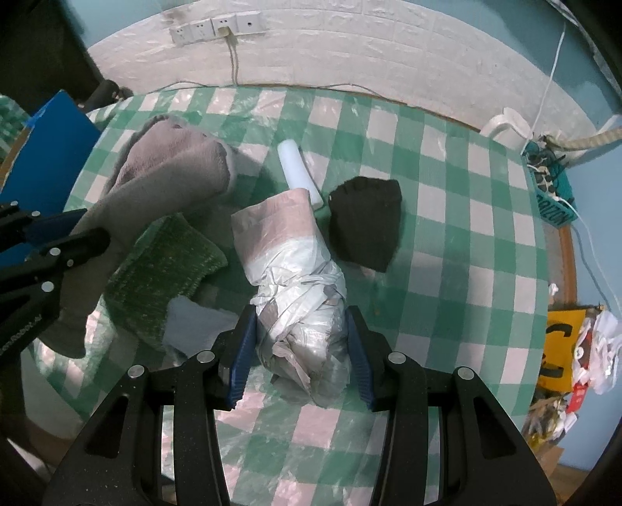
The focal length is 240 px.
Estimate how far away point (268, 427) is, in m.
0.14
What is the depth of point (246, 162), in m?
0.21
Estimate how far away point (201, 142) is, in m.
0.16
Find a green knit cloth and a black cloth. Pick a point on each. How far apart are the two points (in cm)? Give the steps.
Green knit cloth: at (171, 257), depth ≈ 18.2 cm
Black cloth: at (366, 206), depth ≈ 16.3 cm
Gap across the image ≈ 15.9 cm
Depth gap = 18.2 - 16.3 = 1.9 cm
Straight-line distance = √(gap across the image² + depth gap²) = √(15.9² + 1.9²) = 16.0 cm
